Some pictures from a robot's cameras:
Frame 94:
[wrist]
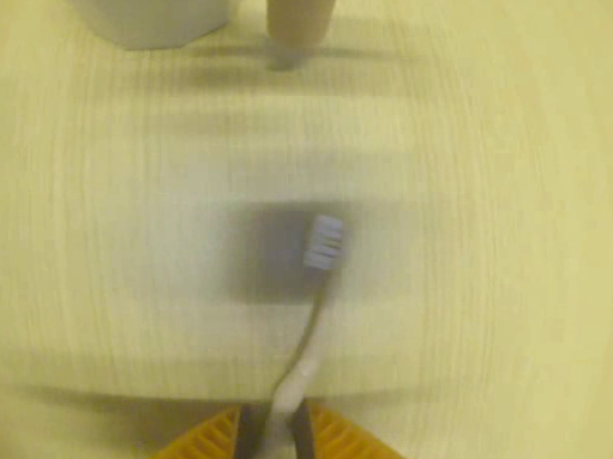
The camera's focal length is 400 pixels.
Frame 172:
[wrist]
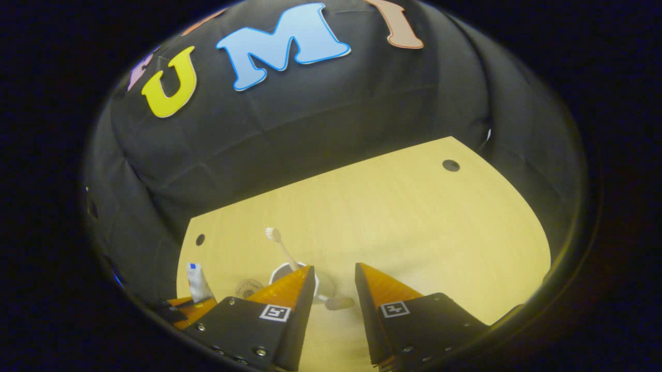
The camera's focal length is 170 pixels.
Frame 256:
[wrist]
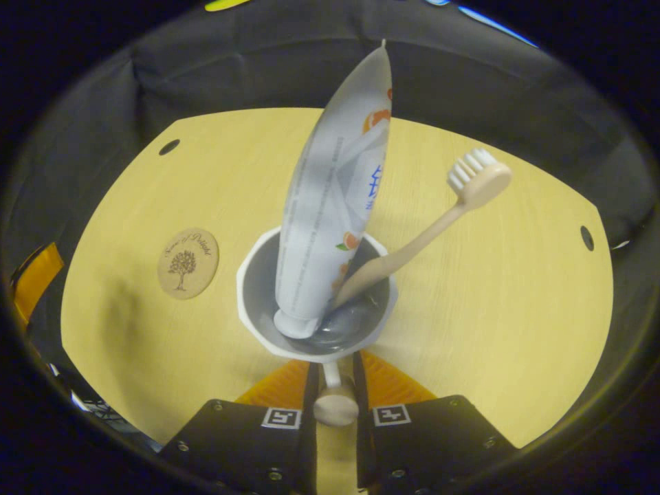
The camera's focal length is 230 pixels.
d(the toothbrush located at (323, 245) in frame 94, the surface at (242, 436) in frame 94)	85mm
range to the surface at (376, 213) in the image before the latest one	353mm
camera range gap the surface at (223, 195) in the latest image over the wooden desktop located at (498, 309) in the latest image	86mm
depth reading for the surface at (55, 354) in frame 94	135mm
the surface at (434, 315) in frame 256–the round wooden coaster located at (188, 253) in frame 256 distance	266mm
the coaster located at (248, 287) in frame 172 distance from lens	282mm
